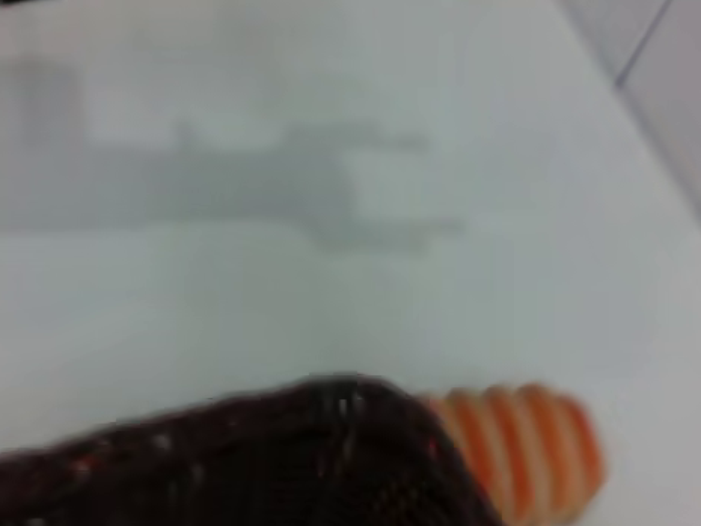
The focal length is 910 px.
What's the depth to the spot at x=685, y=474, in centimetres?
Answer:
43.1
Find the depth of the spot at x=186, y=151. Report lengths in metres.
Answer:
0.485
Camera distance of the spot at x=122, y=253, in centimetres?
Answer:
43.2
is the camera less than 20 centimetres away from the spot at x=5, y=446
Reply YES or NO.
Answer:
NO.
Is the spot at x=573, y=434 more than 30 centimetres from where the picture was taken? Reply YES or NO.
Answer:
YES.
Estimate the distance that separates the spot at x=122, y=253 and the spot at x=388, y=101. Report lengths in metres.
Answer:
0.203
